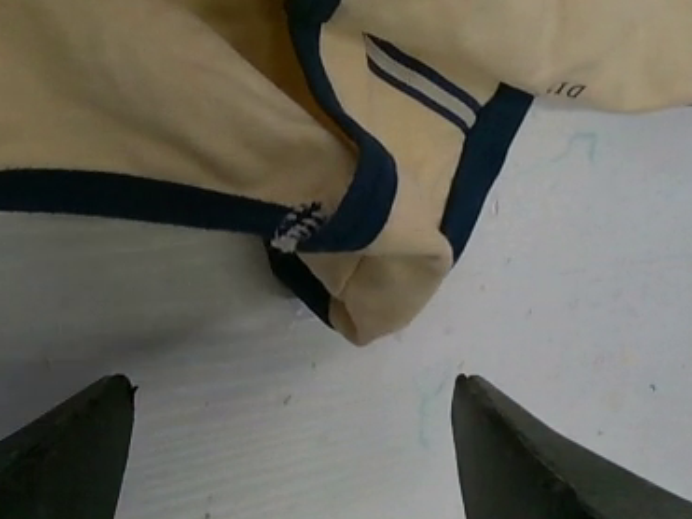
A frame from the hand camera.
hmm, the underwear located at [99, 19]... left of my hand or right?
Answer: Left
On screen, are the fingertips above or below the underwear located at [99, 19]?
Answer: Below
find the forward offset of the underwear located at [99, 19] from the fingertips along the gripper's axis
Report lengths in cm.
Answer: Approx. 2.2 centimetres
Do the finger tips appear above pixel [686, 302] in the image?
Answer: No
